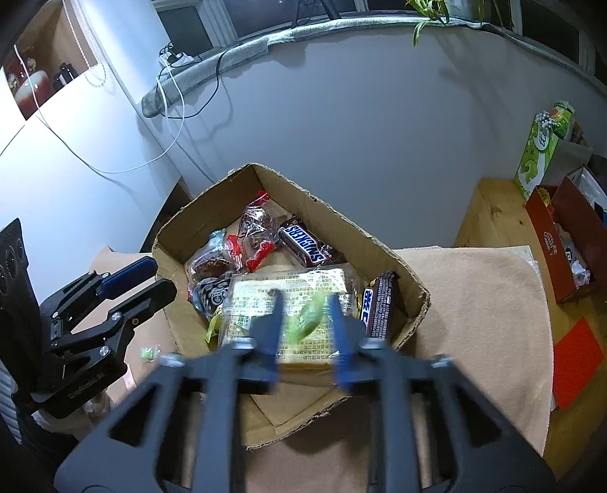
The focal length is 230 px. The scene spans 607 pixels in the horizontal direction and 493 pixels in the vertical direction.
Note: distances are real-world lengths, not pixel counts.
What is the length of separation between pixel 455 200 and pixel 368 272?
24.38 inches

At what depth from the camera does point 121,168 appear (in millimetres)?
481

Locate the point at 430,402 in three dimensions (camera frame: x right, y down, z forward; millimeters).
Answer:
(40, 52, 53)

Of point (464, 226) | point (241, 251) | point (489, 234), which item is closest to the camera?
point (241, 251)

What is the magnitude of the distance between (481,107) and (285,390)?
0.649 m

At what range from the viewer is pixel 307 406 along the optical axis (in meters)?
0.158

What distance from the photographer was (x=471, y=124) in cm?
41.4

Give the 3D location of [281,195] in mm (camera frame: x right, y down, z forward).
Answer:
(-28, -52, 272)

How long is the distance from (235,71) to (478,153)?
64.6 centimetres

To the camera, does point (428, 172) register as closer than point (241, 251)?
No

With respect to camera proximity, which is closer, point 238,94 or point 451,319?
point 451,319

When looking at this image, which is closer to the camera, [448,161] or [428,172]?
[448,161]

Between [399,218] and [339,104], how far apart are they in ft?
1.417

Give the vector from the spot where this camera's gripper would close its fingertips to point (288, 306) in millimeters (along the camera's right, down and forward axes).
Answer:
(-14, 16, 48)

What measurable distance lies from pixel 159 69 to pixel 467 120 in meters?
0.943

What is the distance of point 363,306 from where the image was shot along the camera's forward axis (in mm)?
170

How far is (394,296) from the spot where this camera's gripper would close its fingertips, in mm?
74

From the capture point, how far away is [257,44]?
35.3 cm

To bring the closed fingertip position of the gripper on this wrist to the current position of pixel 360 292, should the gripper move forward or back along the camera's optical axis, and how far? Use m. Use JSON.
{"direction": "forward", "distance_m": 0.061}

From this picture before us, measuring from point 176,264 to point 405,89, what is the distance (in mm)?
539

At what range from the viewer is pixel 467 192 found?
591 millimetres

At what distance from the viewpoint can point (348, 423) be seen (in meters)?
0.147

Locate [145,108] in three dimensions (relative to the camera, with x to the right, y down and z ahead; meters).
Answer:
(-0.457, -0.375, 0.475)

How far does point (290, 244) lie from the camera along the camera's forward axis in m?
0.242

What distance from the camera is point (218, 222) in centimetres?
29.8

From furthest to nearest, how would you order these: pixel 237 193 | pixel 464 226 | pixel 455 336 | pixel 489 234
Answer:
pixel 464 226 → pixel 489 234 → pixel 237 193 → pixel 455 336

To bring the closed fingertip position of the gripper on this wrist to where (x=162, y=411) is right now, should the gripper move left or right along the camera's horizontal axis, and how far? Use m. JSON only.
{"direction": "left", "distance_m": 0.040}
